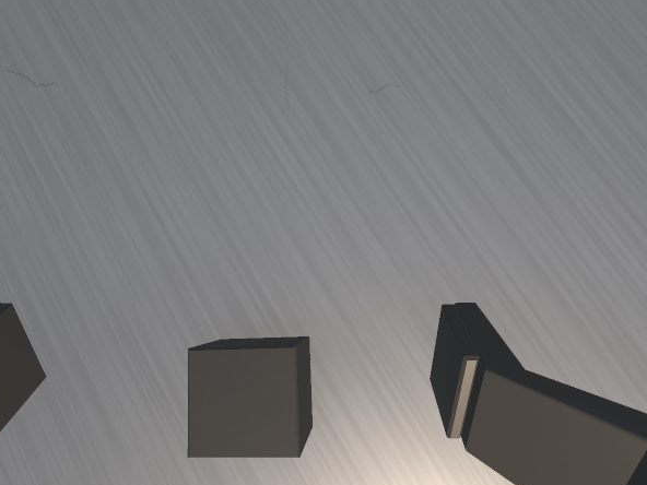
The scene depth at point (144, 164) is 10.1 centimetres.
The distance from the camera to point (214, 219) is 9.7 centimetres.
Looking at the block located at (249, 398) and point (462, 138), what sits nearer the lens is the block located at (249, 398).
Relative to the camera, point (568, 164) sits at a depth of 9.0 centimetres.
Seen from the camera, point (258, 214) lies at a depth of 9.6 centimetres.
